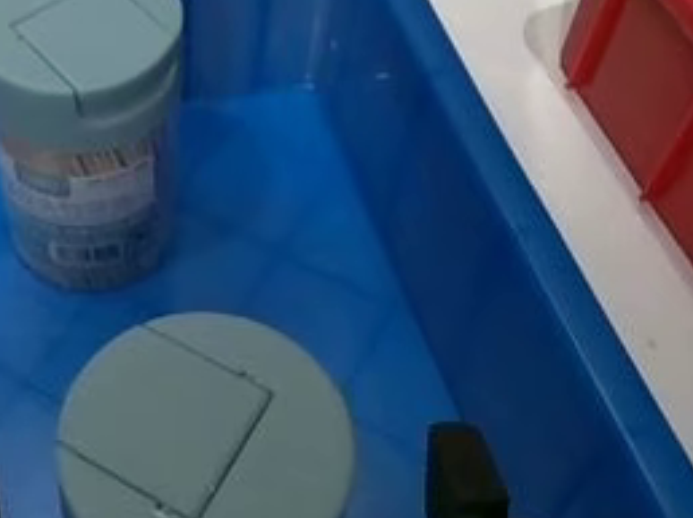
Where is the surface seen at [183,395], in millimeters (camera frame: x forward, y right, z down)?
(176, -27, 22)

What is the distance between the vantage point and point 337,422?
6.96 inches

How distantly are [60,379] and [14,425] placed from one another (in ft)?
0.052

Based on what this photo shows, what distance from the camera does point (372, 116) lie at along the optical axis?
286 mm

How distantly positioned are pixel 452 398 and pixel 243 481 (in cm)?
11.2

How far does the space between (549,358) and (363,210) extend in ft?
0.314

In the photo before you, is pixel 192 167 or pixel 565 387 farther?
pixel 192 167

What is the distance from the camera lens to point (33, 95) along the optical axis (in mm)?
210

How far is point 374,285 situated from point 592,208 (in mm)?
75

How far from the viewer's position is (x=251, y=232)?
29.6cm

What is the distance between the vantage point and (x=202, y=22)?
29.3 centimetres

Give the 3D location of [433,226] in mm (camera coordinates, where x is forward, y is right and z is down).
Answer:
(262, 20, -8)

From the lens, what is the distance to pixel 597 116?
1.121 ft

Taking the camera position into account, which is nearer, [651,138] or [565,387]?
[565,387]

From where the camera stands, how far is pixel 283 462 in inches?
6.77

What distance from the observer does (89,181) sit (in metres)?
0.235

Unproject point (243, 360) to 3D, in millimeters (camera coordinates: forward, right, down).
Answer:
(181, -18, 17)

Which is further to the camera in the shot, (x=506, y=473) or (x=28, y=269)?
(x=28, y=269)

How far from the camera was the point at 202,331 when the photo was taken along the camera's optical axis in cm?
18.3

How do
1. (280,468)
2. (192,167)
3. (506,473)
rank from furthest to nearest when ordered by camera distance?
(192,167) > (506,473) > (280,468)

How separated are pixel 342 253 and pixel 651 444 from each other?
11.4 centimetres

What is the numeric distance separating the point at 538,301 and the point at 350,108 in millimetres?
102

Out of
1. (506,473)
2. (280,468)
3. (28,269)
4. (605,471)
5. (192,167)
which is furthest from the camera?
(192,167)
